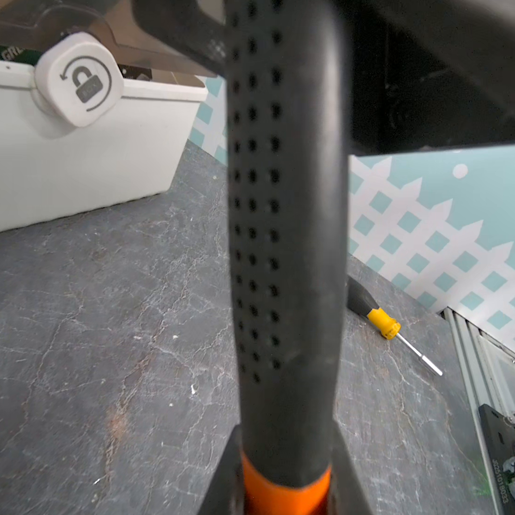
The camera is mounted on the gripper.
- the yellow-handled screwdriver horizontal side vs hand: right
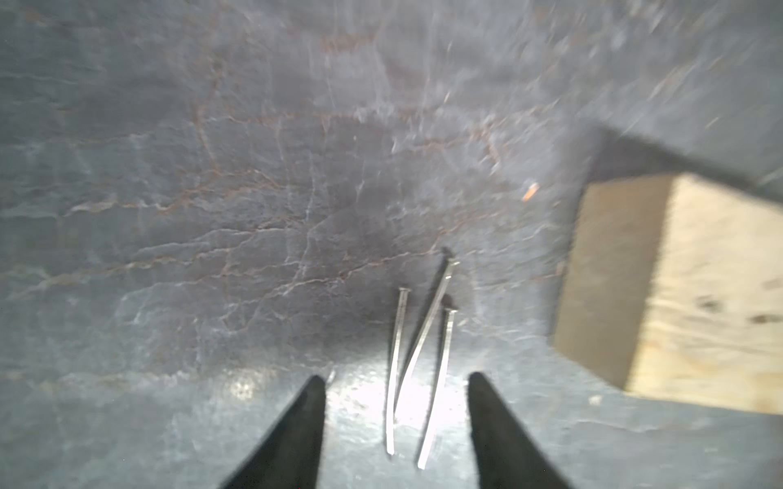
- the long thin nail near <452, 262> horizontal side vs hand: right
